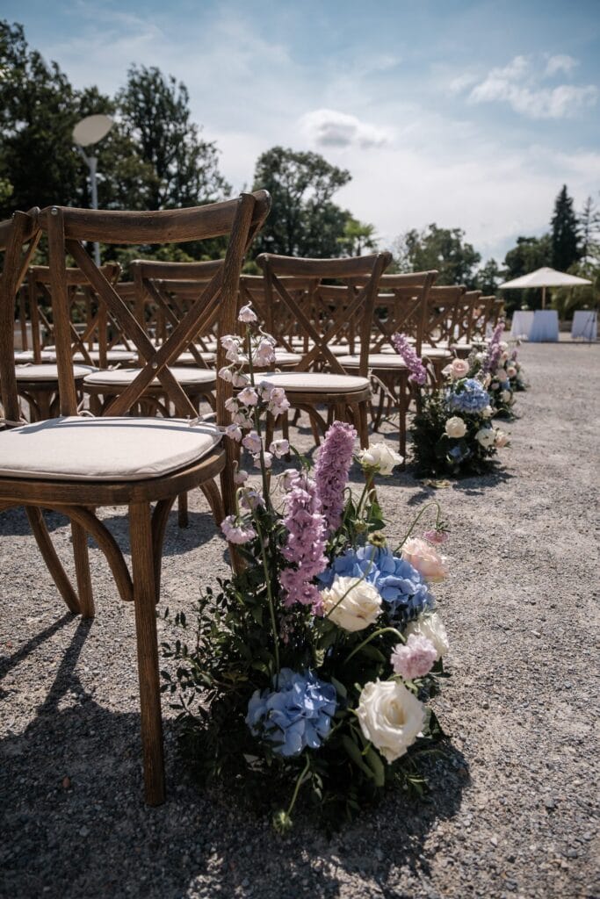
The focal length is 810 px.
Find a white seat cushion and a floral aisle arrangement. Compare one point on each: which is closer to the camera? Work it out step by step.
White seat cushion: pixel (133, 373), depth ≈ 220.7 cm
Floral aisle arrangement: pixel (310, 628), depth ≈ 117.5 cm
Compare the depths: 117.5 < 220.7
Closer: floral aisle arrangement
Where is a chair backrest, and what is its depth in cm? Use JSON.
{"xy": [148, 232], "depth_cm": 143.0}
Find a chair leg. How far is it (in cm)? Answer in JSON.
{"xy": [148, 650], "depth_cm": 113.6}
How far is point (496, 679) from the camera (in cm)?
140.7
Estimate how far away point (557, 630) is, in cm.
156.0
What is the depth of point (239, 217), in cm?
134.9
